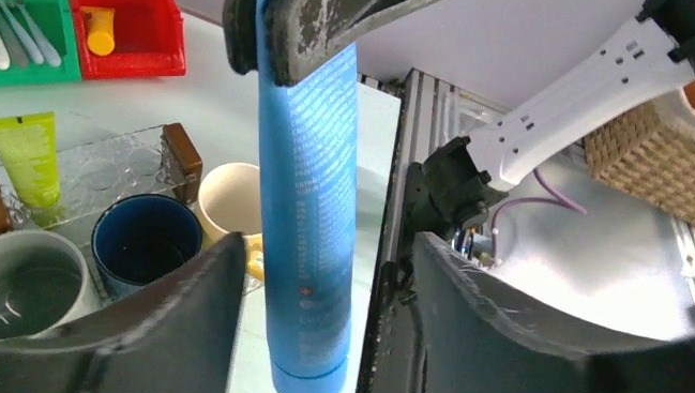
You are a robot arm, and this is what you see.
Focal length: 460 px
Prompt: What's the range from the camera to pixel (507,348)?
Response: ~2.7 inches

Prompt: What's the range from the camera to pixel (688,16)?
Response: ~14.4 inches

Prompt: What's the range from the camera to pixel (125,236)?
Response: ~16.5 inches

Prompt: What's the range from the camera to pixel (639,159)?
Response: ~29.6 inches

Prompt: What's the range from the camera to pixel (504,211)?
Response: ~27.6 inches

Prompt: What's the range from the camera to pixel (381,179)?
Response: ~25.4 inches

Prompt: How distant is pixel (381,179) from pixel (125,236)?
Response: ~13.5 inches

